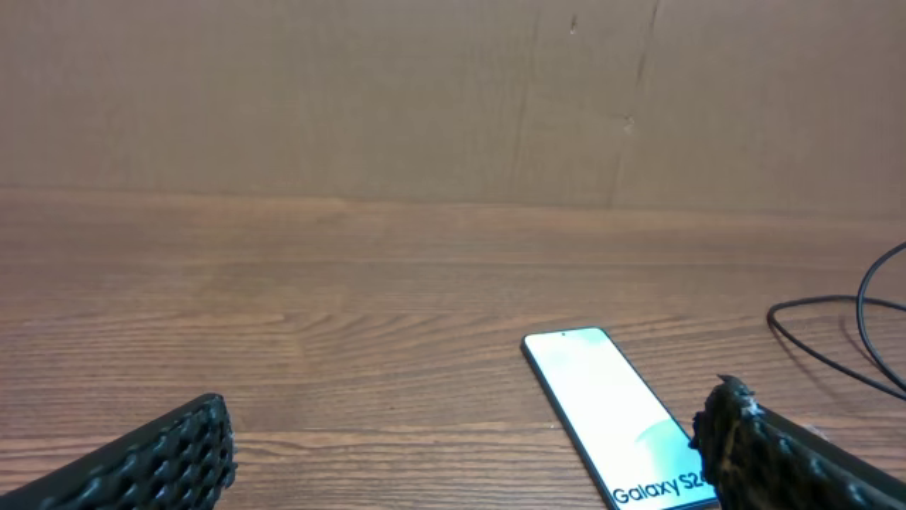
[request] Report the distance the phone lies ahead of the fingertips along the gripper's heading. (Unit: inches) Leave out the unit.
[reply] 5.6
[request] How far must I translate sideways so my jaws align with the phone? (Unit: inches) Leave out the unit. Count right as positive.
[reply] 4.5
